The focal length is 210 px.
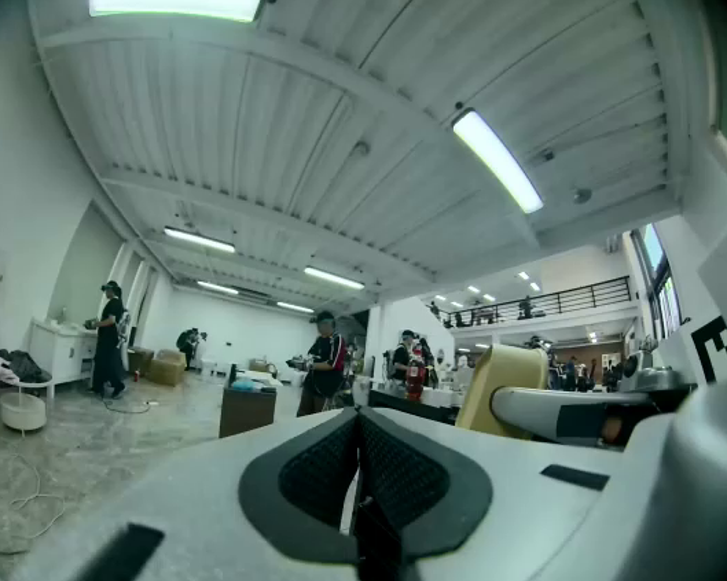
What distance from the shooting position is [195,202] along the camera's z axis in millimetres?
1991

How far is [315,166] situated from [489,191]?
179.5cm

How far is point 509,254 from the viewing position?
2.697 meters

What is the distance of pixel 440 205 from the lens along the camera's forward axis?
2247 mm

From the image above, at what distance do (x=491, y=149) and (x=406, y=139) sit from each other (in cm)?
69.2

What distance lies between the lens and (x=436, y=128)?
140.1 centimetres

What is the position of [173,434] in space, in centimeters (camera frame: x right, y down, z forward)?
(-197.2, 149.4, 137.3)

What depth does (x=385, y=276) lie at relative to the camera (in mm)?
4206

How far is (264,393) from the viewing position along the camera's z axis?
155.3 centimetres

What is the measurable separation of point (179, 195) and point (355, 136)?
2151 mm

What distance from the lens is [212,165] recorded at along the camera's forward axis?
1750 millimetres

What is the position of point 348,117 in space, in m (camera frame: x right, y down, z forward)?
(-0.098, -1.373, 1.389)

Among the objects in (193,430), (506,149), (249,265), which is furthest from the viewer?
(249,265)

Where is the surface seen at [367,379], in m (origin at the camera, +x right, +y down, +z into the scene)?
(0.106, 1.936, 4.258)

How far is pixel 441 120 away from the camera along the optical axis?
1.325 metres

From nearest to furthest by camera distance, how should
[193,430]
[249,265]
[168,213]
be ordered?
[193,430] → [168,213] → [249,265]

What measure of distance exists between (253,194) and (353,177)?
4.091 ft

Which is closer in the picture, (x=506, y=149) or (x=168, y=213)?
(x=506, y=149)

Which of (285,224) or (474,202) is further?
(285,224)

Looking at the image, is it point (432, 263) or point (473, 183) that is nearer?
point (473, 183)

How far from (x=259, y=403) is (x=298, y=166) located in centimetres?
226.9

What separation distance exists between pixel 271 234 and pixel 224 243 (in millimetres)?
736

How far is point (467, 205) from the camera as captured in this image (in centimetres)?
216.9
